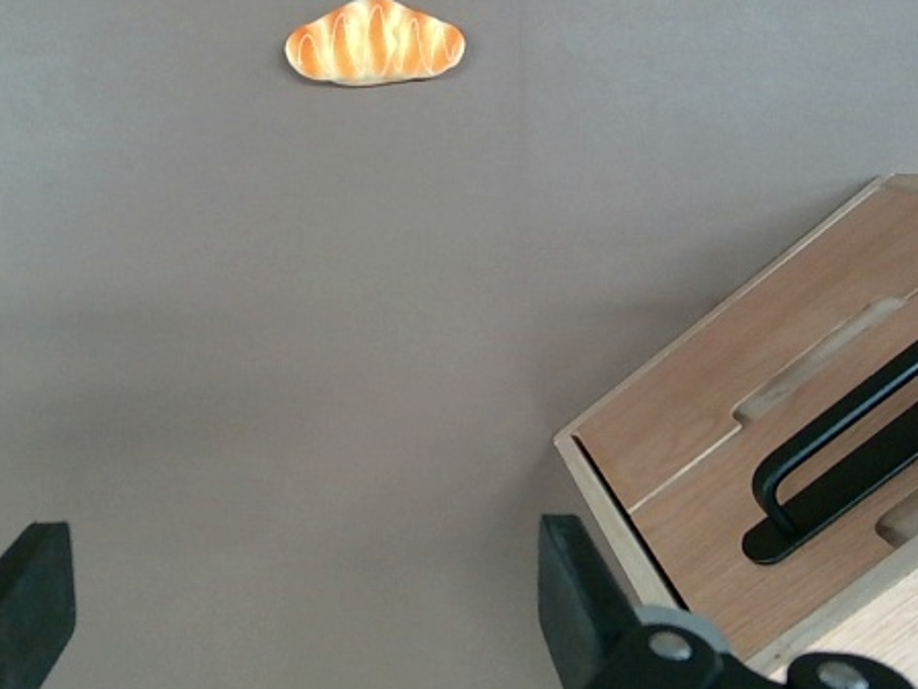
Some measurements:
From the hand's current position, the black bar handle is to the right.
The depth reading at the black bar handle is 378 mm.
